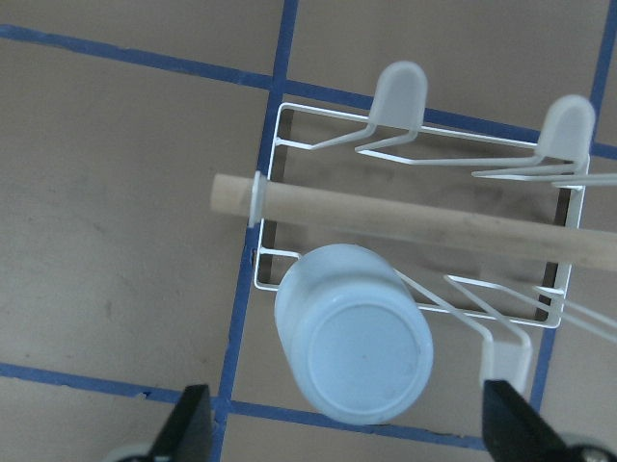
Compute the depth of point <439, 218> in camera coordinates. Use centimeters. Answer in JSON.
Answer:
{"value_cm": 15.7}
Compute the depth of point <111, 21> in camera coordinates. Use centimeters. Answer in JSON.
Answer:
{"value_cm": 31.3}
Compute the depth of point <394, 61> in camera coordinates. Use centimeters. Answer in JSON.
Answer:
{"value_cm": 32.4}
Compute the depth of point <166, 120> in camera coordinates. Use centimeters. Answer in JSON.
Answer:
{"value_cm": 31.9}
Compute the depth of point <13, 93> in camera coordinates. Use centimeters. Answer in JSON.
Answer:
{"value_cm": 31.2}
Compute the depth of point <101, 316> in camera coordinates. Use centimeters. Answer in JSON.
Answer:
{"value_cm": 32.7}
